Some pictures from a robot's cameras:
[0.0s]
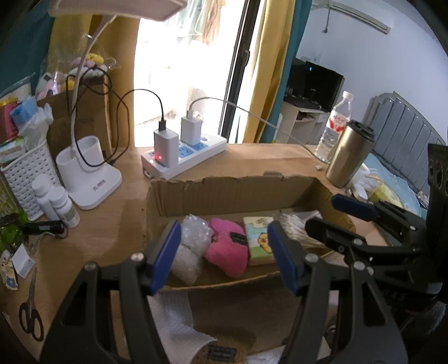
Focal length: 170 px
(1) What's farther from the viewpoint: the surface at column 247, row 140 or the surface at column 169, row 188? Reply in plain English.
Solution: Depth comparison of the surface at column 247, row 140 and the surface at column 169, row 188: the farther is the surface at column 247, row 140.
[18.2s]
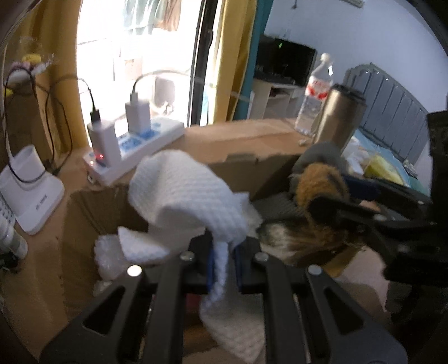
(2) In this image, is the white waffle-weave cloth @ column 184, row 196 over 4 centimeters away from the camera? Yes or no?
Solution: yes
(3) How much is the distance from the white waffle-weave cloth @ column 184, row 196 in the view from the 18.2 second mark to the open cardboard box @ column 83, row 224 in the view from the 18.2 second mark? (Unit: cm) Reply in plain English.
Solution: Straight-line distance, the white waffle-weave cloth @ column 184, row 196 in the view from the 18.2 second mark to the open cardboard box @ column 83, row 224 in the view from the 18.2 second mark: 11.5 centimeters.
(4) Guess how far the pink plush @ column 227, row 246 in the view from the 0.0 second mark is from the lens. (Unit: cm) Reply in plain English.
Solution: Measured from the camera, the pink plush @ column 227, row 246 in the view from the 0.0 second mark is 18.2 centimeters away.
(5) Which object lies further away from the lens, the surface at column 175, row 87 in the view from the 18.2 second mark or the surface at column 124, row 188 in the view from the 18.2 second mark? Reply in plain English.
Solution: Depth comparison of the surface at column 175, row 87 in the view from the 18.2 second mark and the surface at column 124, row 188 in the view from the 18.2 second mark: the farther is the surface at column 175, row 87 in the view from the 18.2 second mark.
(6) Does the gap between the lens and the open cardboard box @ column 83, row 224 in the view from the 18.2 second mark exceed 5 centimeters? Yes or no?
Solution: yes
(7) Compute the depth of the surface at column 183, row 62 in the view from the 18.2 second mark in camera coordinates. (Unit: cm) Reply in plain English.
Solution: The surface at column 183, row 62 in the view from the 18.2 second mark appears at a camera distance of 128.1 centimeters.
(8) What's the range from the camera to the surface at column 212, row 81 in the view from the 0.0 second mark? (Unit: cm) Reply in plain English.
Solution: Along the camera's viewing axis, the surface at column 212, row 81 in the view from the 0.0 second mark is 152.1 centimeters out.
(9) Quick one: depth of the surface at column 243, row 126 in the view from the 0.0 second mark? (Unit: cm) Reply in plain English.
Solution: The range from the camera to the surface at column 243, row 126 in the view from the 0.0 second mark is 100.9 centimeters.
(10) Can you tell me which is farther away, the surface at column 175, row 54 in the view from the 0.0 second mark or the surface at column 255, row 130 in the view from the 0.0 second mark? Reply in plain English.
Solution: From the camera's viewpoint, the farther of the surface at column 175, row 54 in the view from the 0.0 second mark and the surface at column 255, row 130 in the view from the 0.0 second mark is the surface at column 175, row 54 in the view from the 0.0 second mark.
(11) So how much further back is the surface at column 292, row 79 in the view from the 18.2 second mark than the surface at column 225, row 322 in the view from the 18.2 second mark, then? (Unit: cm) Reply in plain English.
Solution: Along the depth axis, the surface at column 292, row 79 in the view from the 18.2 second mark lies beyond the surface at column 225, row 322 in the view from the 18.2 second mark by 131.6 centimeters.
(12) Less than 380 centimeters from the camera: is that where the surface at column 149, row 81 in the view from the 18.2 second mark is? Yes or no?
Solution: yes
